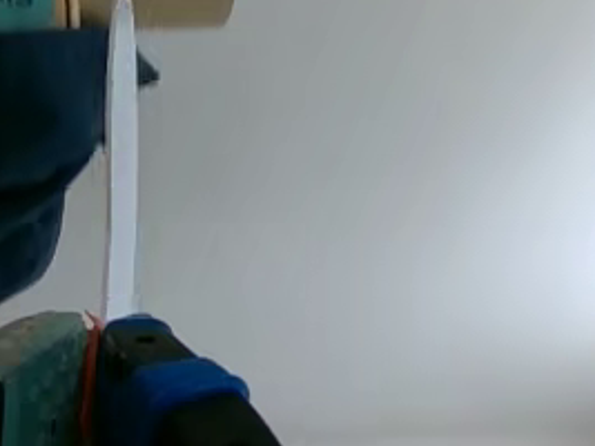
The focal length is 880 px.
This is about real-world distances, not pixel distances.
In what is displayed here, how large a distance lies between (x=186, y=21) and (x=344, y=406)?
1.881 meters

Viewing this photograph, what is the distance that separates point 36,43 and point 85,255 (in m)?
1.178

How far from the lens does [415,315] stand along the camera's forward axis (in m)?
1.926

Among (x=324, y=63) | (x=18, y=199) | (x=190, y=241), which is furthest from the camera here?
(x=190, y=241)

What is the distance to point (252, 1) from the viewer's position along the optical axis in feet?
3.820

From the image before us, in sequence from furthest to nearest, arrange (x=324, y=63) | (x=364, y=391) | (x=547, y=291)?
(x=364, y=391), (x=547, y=291), (x=324, y=63)

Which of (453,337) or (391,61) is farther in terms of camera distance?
(453,337)

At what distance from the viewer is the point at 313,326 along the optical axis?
76.44 inches

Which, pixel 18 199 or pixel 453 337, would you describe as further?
pixel 453 337

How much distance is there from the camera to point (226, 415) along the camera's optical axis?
96 millimetres

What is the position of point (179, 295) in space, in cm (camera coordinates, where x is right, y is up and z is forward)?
(-24.5, -15.0, 179.2)

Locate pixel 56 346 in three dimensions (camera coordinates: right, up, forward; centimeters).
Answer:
(-3.1, -1.6, 10.8)

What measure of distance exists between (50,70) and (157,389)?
421 mm

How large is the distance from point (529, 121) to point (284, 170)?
1.257 ft

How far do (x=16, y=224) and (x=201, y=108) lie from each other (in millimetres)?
800

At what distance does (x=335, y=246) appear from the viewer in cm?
167.9

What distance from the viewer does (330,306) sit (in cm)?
187.6

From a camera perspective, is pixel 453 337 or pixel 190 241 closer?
pixel 190 241

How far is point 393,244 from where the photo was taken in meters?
1.683

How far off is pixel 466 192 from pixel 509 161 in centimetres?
9.7

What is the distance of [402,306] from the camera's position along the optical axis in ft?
6.212

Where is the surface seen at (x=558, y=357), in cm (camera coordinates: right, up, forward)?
(61.3, -32.4, 214.3)

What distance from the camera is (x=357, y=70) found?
1.290 meters
